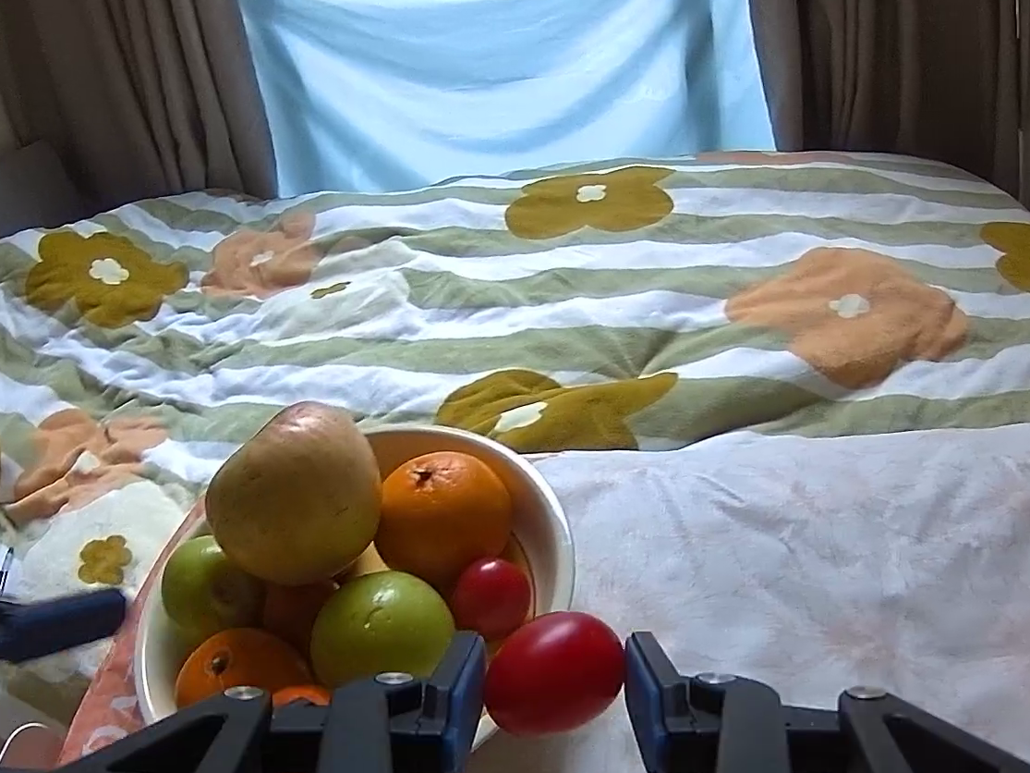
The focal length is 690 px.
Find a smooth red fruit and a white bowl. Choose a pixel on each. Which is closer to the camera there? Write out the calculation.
Smooth red fruit: at (558, 668), depth ≈ 13.5 cm
White bowl: at (542, 531), depth ≈ 28.4 cm
Compare the depths: 13.5 < 28.4
Closer: smooth red fruit
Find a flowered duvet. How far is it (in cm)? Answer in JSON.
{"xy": [610, 306], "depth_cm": 81.3}
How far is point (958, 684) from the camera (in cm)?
22.7
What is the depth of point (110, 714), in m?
0.269
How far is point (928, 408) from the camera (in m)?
0.618
